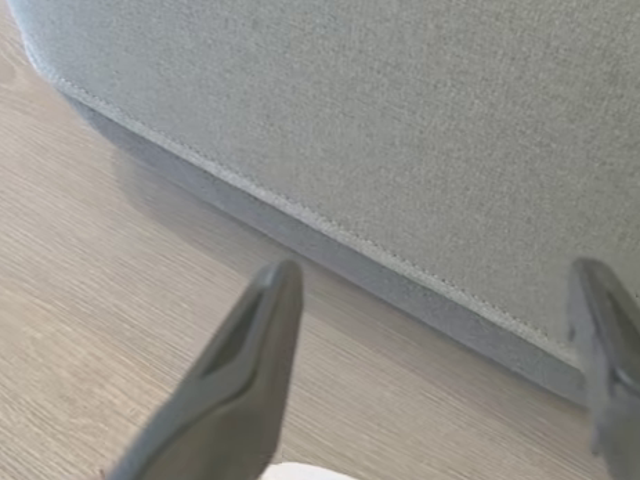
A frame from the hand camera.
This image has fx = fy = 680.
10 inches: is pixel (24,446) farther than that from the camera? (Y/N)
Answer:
Y.
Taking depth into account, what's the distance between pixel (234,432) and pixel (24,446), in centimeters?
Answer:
Approx. 40.9 centimeters.
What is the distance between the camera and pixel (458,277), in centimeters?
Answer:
Approx. 36.2 centimeters.
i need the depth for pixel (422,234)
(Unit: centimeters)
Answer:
Approx. 35.6 centimeters.
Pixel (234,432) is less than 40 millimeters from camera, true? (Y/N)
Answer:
N.
